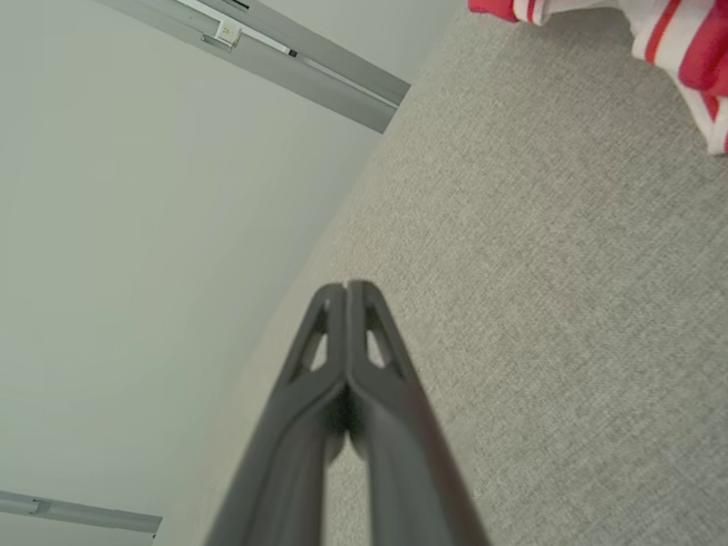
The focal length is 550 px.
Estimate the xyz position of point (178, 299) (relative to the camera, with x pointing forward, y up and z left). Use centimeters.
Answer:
(84.1, -4.1, 28.9)

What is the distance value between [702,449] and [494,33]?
0.781 ft

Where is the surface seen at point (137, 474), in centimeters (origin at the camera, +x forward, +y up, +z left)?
(107.2, -40.0, 45.0)

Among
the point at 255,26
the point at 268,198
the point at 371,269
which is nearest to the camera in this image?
the point at 371,269

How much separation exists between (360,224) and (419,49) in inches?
15.38

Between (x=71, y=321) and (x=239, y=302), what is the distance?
0.865 ft

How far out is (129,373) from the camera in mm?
916

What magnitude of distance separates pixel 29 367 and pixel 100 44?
21.91 inches

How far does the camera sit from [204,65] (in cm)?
64.6

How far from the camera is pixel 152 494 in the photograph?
43.98 inches

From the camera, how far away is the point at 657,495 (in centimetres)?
15.2

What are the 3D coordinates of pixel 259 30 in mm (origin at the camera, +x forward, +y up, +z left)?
(636, 289, 125)

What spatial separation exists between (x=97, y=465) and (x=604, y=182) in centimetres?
111.1

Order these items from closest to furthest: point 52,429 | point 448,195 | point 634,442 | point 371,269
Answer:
point 634,442 → point 448,195 → point 371,269 → point 52,429

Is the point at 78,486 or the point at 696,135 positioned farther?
the point at 78,486

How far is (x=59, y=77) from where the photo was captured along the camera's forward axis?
626 millimetres

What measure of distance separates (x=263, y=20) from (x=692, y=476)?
24.80 inches

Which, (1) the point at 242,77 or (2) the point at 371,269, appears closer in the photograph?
(2) the point at 371,269

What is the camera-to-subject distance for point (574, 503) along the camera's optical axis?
17.1cm

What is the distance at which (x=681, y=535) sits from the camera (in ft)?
0.473

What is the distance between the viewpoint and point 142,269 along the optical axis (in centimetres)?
79.9

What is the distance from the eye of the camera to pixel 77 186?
710 mm
